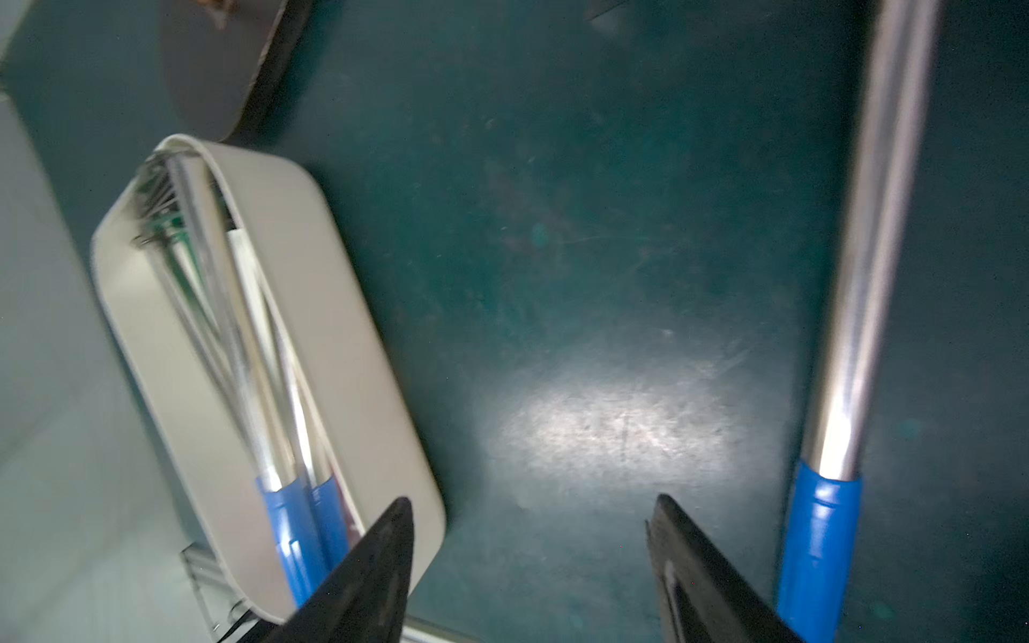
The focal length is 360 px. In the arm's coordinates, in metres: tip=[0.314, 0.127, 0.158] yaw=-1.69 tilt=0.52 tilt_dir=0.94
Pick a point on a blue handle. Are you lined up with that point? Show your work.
Blue handle: at (827, 501)
Spot straight below the gripper: (633, 354)
Error right in the image ≈ 0.097 m
Error up in the image ≈ -0.048 m
Image right, in the arm's axes = (cos(yaw), sin(yaw)) = (cos(-1.69), sin(-1.69)) = (-0.119, -0.993)
Image up, in the arm's axes = (-sin(yaw), cos(yaw)) = (0.993, -0.119)
Move = error right × image right + error up × image up = 0.097 × (-0.119, -0.993) + (-0.048) × (0.993, -0.119) = (-0.059, -0.091) m
Goal = tip + move = (0.314, 0.127) + (-0.059, -0.091) = (0.255, 0.036) m
Length of the move = √((-0.059)² + (-0.091)²) = 0.108 m
Lined up (within 0.02 m)? 0.108 ≥ 0.02, so no
